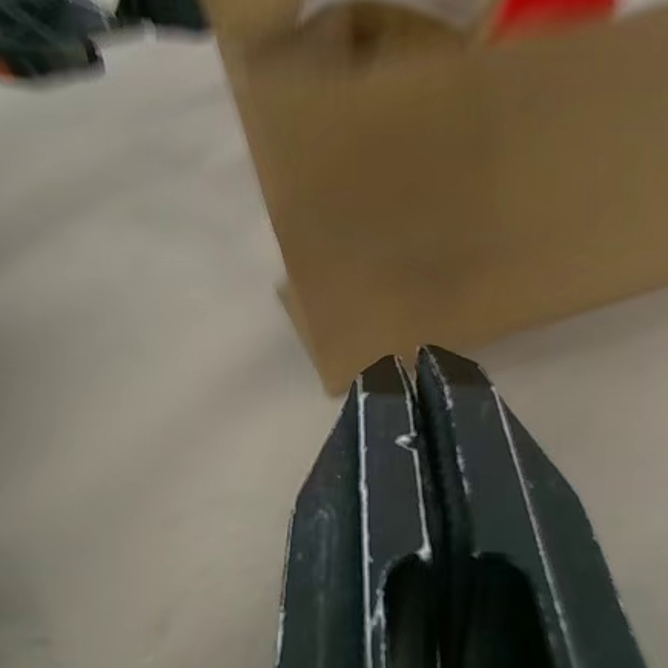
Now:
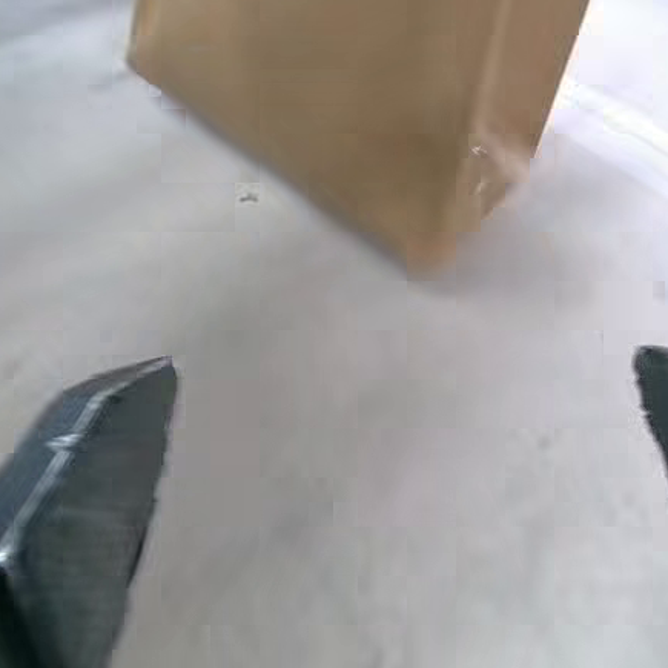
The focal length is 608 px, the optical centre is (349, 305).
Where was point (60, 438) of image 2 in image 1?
on the gripper
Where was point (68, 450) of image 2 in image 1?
on the gripper
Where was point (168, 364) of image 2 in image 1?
on the gripper
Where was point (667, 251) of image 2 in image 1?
out of view
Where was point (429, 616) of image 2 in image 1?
out of view
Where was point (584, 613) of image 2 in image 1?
out of view
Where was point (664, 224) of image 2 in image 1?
out of view
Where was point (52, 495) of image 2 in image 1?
on the gripper
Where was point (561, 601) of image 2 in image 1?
out of view
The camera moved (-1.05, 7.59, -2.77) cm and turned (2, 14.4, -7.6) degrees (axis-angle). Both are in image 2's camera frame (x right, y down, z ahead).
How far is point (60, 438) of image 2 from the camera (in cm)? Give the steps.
Same point in image 1: it moves with the camera, so can't triangulate
Depth by eye ≈ 6.8 cm
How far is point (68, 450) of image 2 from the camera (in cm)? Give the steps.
Same point in image 1: it moves with the camera, so can't triangulate
Depth by eye ≈ 6.6 cm
